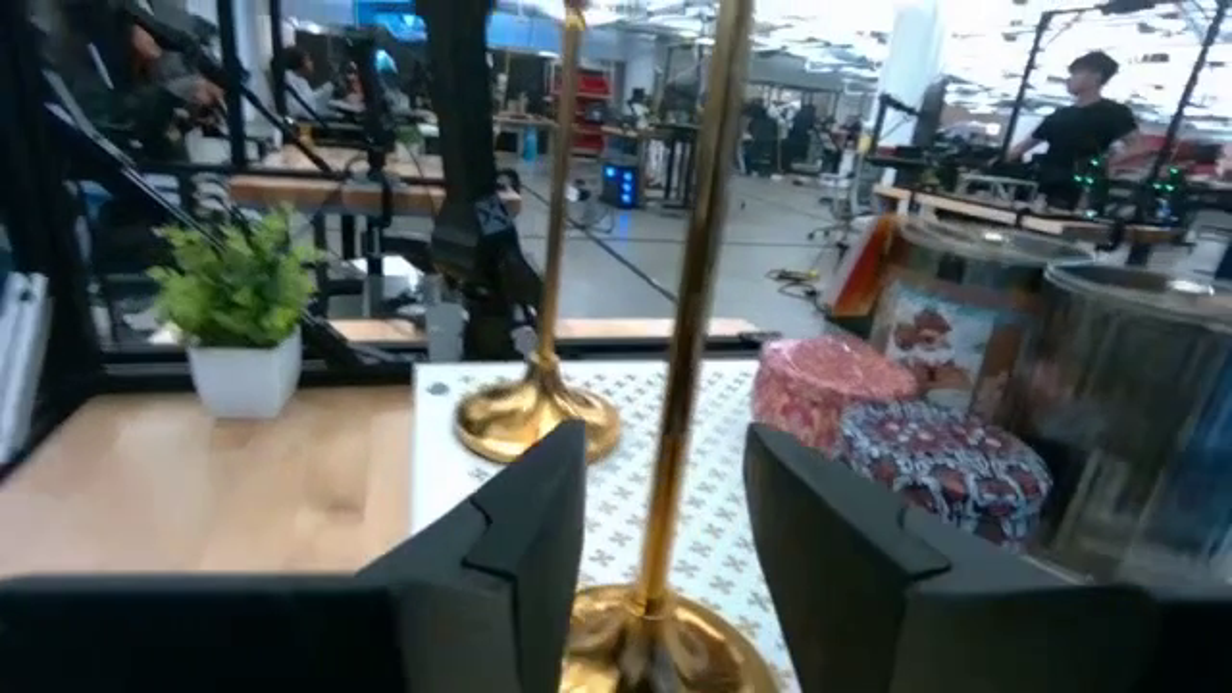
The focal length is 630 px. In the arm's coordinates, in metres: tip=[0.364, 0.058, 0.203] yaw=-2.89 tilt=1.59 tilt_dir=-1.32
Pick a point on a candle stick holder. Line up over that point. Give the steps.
Candle stick holder: pixel (651, 643)
Where the gripper would land: (646, 678)
Error right in the image: about 0.002 m
Error up in the image: about 0.007 m
Image right, in the arm's axes = (cos(yaw), sin(yaw)) = (cos(-2.89), sin(-2.89)) = (-0.969, -0.249)
Image up, in the arm's axes = (-sin(yaw), cos(yaw)) = (0.249, -0.969)
Move = error right * image right + error up * image up = 0.002 * (-0.969, -0.249) + 0.007 * (0.249, -0.969) = (0.000, -0.007) m
Target = tip + move = (0.364, 0.058) + (0.000, -0.007) = (0.364, 0.051) m
Length of the move = sqrt(0.000^2 + (-0.007)^2) = 0.007 m
Lined up to begin with (within 0.02 m)? 0.007 < 0.02, so yes
